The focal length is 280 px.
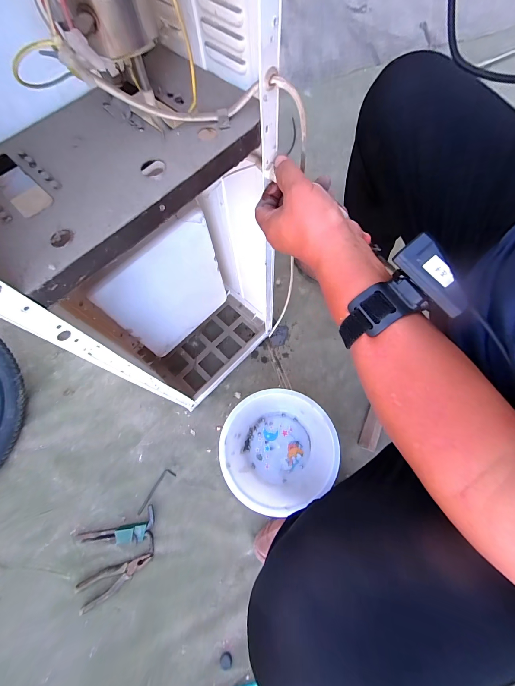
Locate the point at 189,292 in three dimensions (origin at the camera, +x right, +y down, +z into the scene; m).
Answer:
(-0.137, -0.101, 0.561)

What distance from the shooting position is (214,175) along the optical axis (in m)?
0.259

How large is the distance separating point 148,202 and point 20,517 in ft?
2.643

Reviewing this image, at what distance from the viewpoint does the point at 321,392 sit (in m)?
0.717

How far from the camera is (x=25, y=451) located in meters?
0.694

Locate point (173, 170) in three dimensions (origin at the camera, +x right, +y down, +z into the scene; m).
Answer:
(-0.072, -0.148, 0.241)

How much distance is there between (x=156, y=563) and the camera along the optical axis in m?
0.607

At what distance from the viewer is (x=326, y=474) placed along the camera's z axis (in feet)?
1.924

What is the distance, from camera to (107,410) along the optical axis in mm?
716

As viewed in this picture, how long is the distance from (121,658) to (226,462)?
1.370ft

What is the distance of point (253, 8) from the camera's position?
0.207m

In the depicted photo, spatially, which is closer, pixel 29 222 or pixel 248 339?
pixel 29 222

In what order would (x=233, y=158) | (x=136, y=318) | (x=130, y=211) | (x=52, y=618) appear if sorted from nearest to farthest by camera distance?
(x=130, y=211), (x=233, y=158), (x=136, y=318), (x=52, y=618)

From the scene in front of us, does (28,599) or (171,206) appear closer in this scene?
(171,206)

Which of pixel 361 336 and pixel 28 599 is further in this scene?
pixel 28 599

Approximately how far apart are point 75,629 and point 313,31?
6.613 ft

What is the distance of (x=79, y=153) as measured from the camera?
25.2 centimetres

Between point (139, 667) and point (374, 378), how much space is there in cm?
76.2

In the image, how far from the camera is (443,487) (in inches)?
7.47

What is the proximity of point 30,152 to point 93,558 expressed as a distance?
0.755 m

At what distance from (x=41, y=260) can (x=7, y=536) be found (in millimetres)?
764

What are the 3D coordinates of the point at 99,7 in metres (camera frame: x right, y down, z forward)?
(-0.108, -0.230, 0.192)

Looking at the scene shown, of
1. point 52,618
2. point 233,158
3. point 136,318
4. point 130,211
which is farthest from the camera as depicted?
point 52,618
